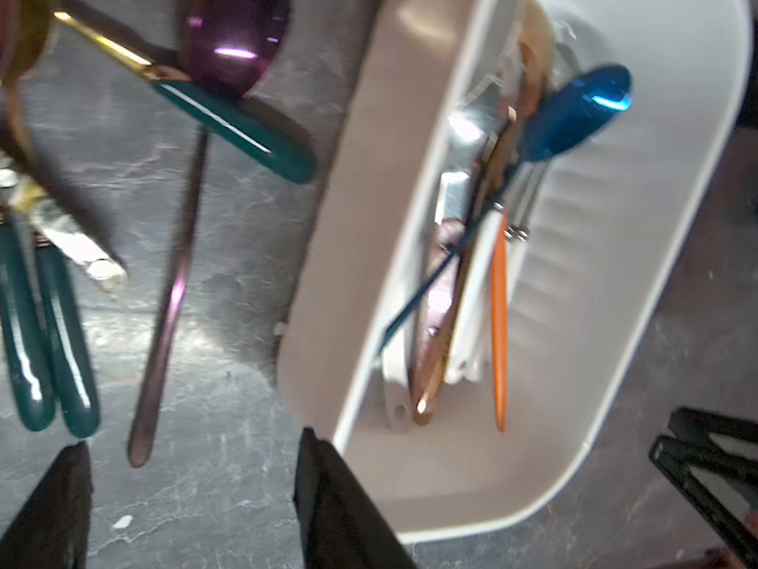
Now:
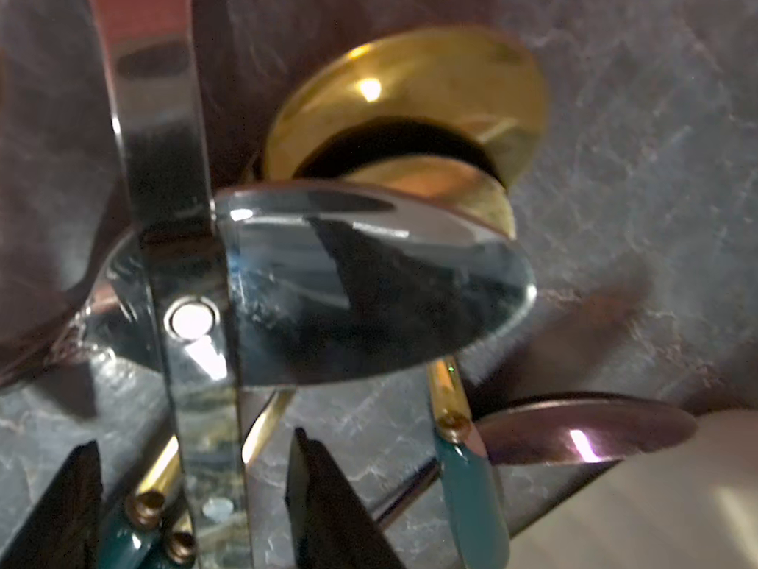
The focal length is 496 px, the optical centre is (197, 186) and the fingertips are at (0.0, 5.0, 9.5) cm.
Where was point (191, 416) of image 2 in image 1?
out of view
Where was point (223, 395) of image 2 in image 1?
out of view
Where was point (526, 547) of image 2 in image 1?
[353, 151]
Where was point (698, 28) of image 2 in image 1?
out of view
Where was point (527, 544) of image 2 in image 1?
[352, 148]
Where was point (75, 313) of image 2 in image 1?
out of view
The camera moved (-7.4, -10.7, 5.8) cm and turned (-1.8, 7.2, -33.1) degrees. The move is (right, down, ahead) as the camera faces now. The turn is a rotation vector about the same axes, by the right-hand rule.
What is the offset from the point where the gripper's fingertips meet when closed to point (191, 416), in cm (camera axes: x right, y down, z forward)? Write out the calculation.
Same point in image 1: out of view, so can't triangulate
Depth ~ 8.3 cm
Right of the camera ~ -0.1 cm
Down from the camera ~ 3.6 cm
Offset = (right, down, depth) - fingertips = (-0.1, 3.6, 8.3) - (0.0, 5.0, 9.5) = (-0.1, -1.4, -1.2) cm
Between the fingers? no
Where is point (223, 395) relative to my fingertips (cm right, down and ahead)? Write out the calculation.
Same point in image 1: out of view, so can't triangulate
Depth ~ 8.1 cm
Right of the camera ~ 0.4 cm
Down from the camera ~ 3.2 cm
Offset = (right, down, depth) - fingertips = (0.4, 3.2, 8.1) - (0.0, 5.0, 9.5) = (0.4, -1.8, -1.4) cm
Between the fingers? no
